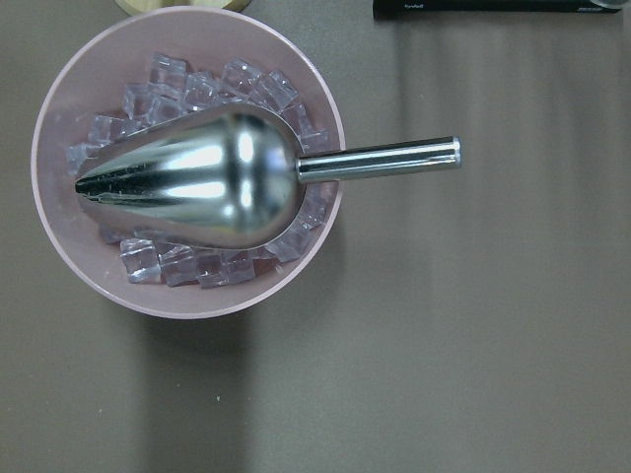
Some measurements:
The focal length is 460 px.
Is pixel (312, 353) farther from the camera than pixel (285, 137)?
yep

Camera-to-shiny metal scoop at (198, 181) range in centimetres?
27.6 centimeters

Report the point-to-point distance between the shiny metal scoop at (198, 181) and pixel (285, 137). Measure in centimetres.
5.9 centimeters

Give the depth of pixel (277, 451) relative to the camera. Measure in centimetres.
37.5 centimeters

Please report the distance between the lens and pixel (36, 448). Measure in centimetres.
37.6 centimeters

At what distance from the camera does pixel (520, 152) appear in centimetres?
38.3 centimeters

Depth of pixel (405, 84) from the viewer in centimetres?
38.6 centimeters

